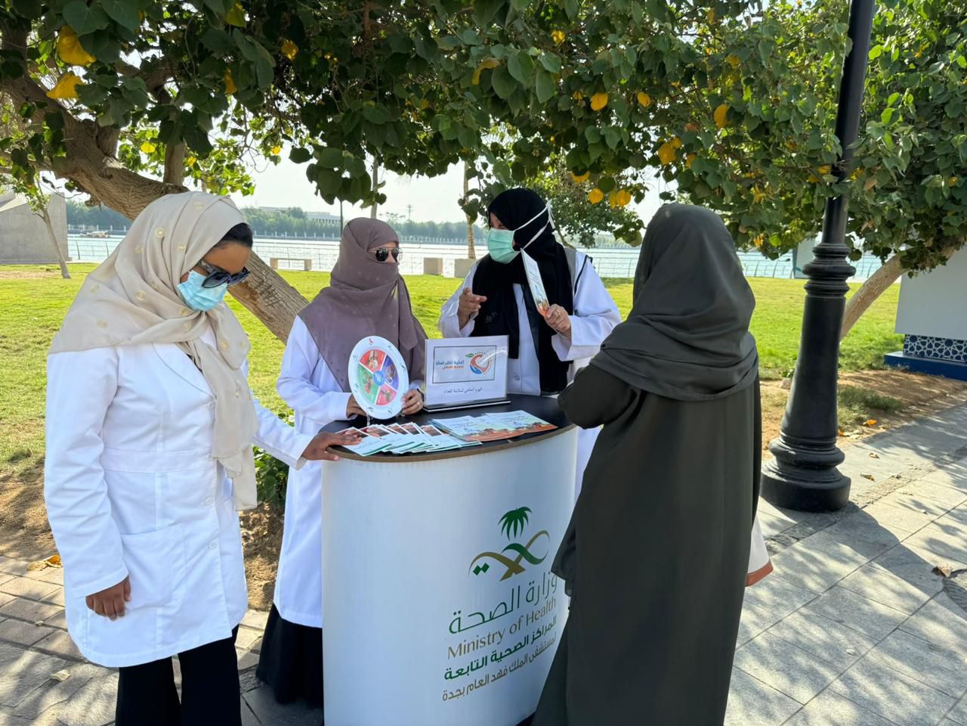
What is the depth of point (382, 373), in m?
2.410
